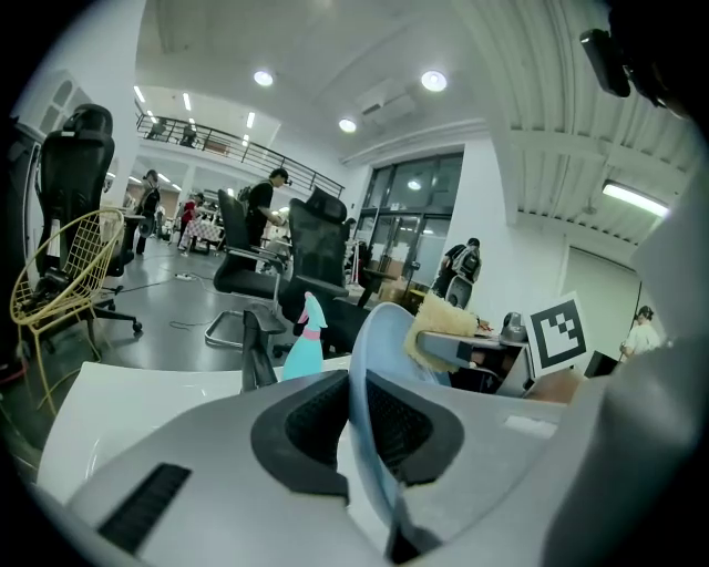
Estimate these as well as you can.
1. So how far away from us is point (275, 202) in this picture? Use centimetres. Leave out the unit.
463.4
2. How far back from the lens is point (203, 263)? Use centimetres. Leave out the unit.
241.0
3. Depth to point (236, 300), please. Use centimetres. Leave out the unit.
160.8
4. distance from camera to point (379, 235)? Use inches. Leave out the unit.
186.2
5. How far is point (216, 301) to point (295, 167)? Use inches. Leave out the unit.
201.0
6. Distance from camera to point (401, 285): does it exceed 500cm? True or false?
False
